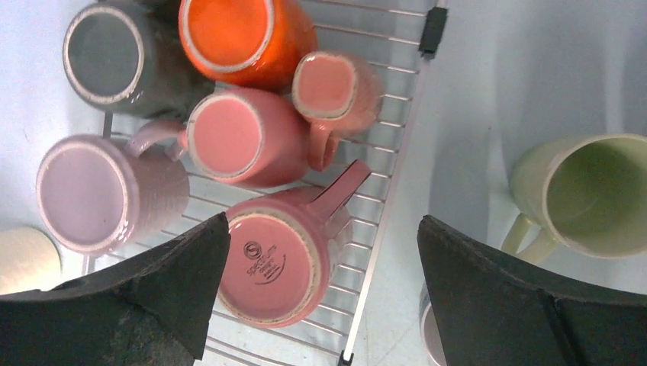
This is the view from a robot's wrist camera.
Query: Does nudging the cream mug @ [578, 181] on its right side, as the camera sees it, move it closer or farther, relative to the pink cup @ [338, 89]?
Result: Closer.
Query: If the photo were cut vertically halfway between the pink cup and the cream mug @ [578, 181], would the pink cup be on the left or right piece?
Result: Left.
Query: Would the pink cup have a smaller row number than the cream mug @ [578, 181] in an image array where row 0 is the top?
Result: Yes.
